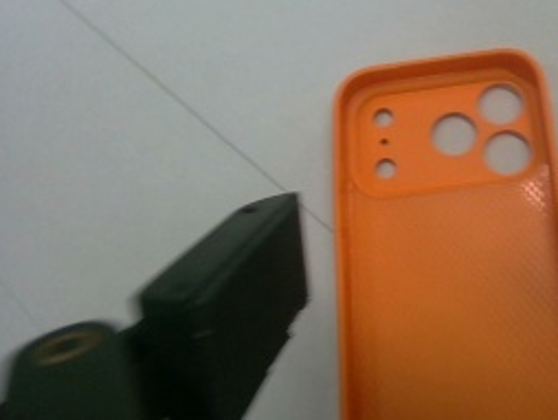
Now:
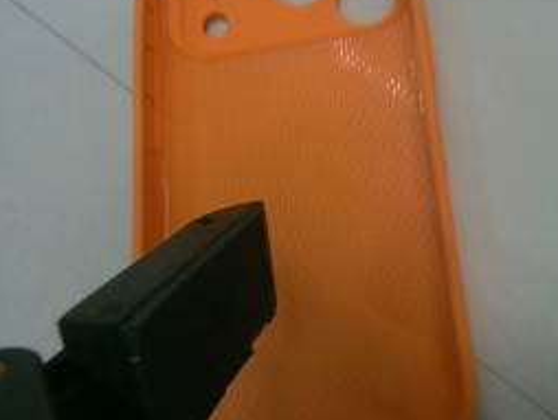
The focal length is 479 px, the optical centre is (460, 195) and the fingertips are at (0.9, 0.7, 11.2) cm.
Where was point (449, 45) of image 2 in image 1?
out of view
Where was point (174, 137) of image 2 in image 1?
[358, 264]
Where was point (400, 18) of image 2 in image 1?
[536, 171]
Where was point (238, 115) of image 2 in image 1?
[407, 247]
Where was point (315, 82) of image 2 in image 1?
[468, 222]
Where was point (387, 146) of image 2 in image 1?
[529, 280]
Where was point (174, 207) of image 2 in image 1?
[362, 325]
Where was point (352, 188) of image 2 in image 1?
[502, 313]
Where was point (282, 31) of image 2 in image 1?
[440, 177]
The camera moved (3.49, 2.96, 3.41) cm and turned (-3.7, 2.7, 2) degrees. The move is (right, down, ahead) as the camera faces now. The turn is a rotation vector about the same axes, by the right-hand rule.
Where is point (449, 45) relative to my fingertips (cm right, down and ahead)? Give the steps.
In image 1: out of view, so can't triangulate
Estimated depth ≈ 13.1 cm
Right of the camera = (x - centre x) * depth / focal length = (449 - 460) * 13.1 / 479 = -0.3 cm
Down from the camera = (y - centre y) * depth / focal length = (45 - 195) * 13.1 / 479 = -4.1 cm
From the fingertips = (right, down, depth) - fingertips = (-0.3, -4.1, 13.1) - (0.9, 0.7, 11.2) = (-1.2, -4.8, 1.9) cm
If I closed now, would that point be between the fingertips? no
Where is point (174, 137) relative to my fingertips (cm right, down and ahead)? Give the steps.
In image 1: (358, 264)
Lens distortion: small
Without the rotation = (358, 264) rotated by (3.7, -2.7, -2) degrees = (337, 237)
Disparity in x = 337 - 174 = 163 px
Pixels from centre = 337 - 460 = -123 px
Depth = (focal length * move right - pixels from centre * move ahead) / disparity = (479 * 3.49 - (-123) * 3.41) / 163 = (1671.71 - (-419.43)) / 163 = 2091.14 / 163 = 12.8 cm
Right of the camera = (x - centre x) * depth / focal length = (174 - 460) * 12.8 / 479 = -7.6 cm
Down from the camera = (y - centre y) * depth / focal length = (137 - 195) * 12.8 / 479 = -1.5 cm
From the fingertips = (right, down, depth) - fingertips = (-7.6, -1.5, 12.8) - (0.9, 0.7, 11.2) = (-8.5, -2.2, 1.6) cm
If I closed now, would that point be between the fingertips? no
